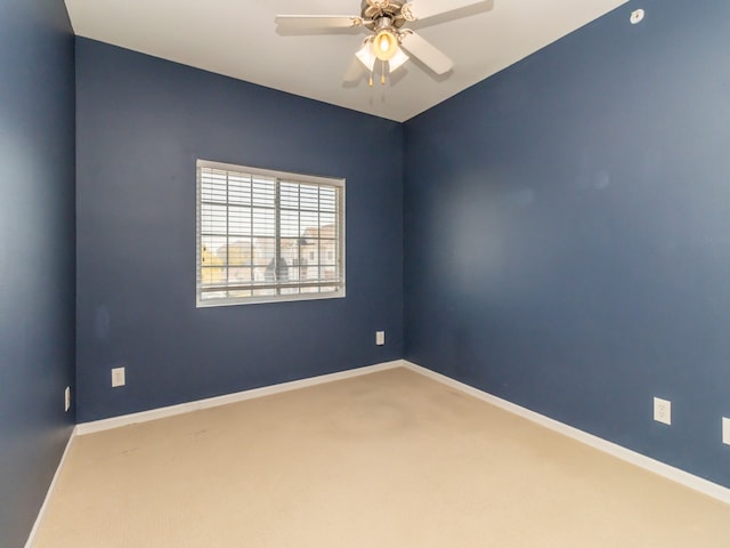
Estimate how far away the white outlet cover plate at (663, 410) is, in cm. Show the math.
Endpoints: (662, 398), (662, 423)
Actual size ~ 13.8 cm
Size in the image = 423 - 398 = 25 px
Focal length ~ 360 px
Distance from the camera = focal length * actual size / size in the image = 360 * 13.8 / 25 = 198.7 cm
